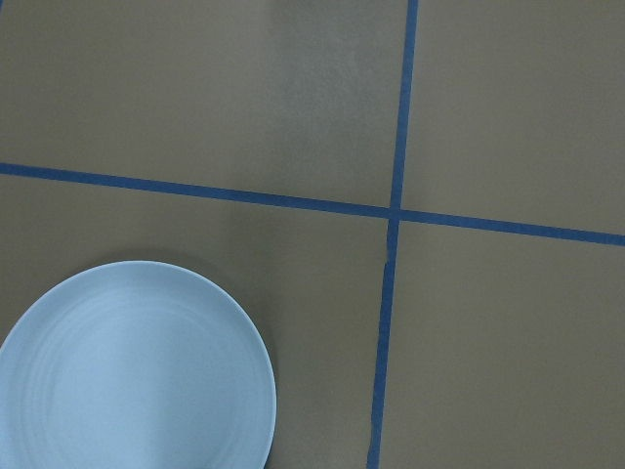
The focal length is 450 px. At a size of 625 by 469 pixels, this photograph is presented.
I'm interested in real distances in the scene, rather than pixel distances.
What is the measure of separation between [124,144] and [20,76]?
0.394ft

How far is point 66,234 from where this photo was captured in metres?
0.403

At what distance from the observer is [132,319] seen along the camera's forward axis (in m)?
0.388

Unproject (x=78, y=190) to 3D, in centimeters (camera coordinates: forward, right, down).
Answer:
(40.9, -21.3, -3.9)

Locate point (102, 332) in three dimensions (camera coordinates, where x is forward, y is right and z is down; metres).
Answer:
(0.384, -0.180, 0.085)

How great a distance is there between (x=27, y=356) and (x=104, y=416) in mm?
80

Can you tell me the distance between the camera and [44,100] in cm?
42.1

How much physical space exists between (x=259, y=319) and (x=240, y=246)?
0.219 feet

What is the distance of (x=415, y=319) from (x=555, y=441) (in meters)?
0.158

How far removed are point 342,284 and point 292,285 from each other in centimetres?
4.5

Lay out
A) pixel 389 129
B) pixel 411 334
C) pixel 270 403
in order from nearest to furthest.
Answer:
pixel 270 403, pixel 411 334, pixel 389 129

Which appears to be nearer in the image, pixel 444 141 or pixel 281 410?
pixel 281 410

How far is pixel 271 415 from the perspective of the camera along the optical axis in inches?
14.50

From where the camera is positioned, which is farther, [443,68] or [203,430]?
[443,68]

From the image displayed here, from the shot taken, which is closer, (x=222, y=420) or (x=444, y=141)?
(x=222, y=420)

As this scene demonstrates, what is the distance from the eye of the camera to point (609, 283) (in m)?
0.415

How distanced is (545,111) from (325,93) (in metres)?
0.214

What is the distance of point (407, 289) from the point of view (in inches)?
16.02

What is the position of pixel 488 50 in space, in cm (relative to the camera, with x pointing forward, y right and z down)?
(44.6, 17.3, -18.0)

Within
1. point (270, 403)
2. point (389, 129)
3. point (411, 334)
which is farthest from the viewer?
point (389, 129)

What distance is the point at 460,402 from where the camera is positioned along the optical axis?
39.4 centimetres

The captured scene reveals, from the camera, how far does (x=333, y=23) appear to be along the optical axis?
443 mm

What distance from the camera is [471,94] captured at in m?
0.438
